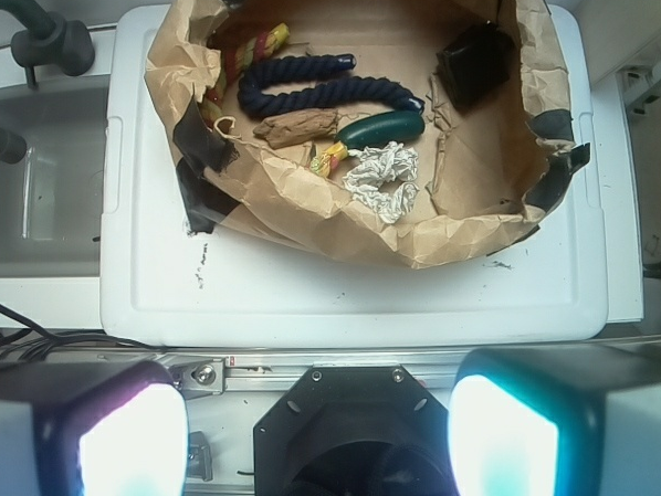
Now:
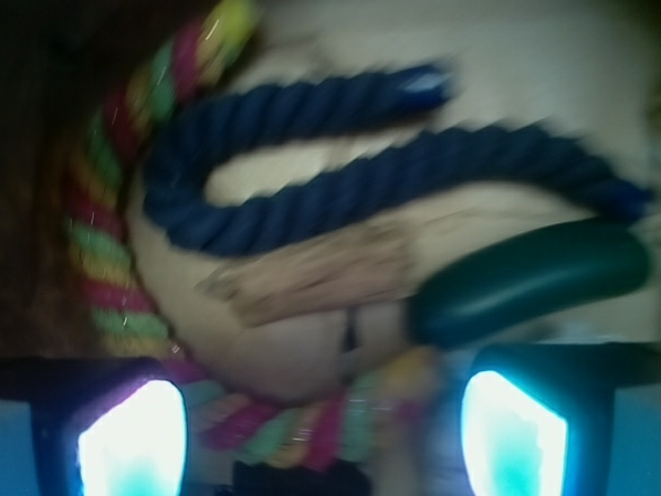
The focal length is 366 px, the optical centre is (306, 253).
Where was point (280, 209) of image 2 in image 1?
[291, 97]
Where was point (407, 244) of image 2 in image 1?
[336, 114]
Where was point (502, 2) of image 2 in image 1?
[375, 38]
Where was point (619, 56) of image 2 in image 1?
[418, 57]
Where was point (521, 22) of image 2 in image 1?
[381, 45]
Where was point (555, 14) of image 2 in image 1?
[394, 42]
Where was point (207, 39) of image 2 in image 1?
[270, 38]
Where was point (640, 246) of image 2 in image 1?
[419, 117]
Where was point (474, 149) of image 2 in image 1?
[360, 83]
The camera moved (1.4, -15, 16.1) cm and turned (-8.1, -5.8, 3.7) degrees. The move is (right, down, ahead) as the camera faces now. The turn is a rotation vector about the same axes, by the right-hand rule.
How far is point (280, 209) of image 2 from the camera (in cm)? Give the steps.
In image 1: (291, 97)
Lens distortion: small
With the camera's turn undone = (291, 97) rotated by (8.1, 5.8, -3.7) degrees = (316, 32)
Disparity in y = 32 - 209 = -177 px
Pixels from centre = 32 - 253 = -221 px
Depth = (focal length × move down - pixels from centre × move ahead) / disparity = (366 × (-15) - (-221) × 16.1) / (-177) = (-5490 - (-3558.1)) / (-177) = -1931.9 / (-177) = 10.9 cm
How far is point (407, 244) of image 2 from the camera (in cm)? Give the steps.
In image 1: (336, 114)
Lens distortion: small
With the camera's turn undone = (336, 114) rotated by (8.1, 5.8, -3.7) degrees = (366, 46)
Disparity in y = 46 - 244 = -198 px
Pixels from centre = 46 - 253 = -207 px
Depth = (focal length × move down - pixels from centre × move ahead) / disparity = (366 × (-15) - (-207) × 16.1) / (-198) = (-5490 - (-3332.7)) / (-198) = -2157.3 / (-198) = 10.9 cm
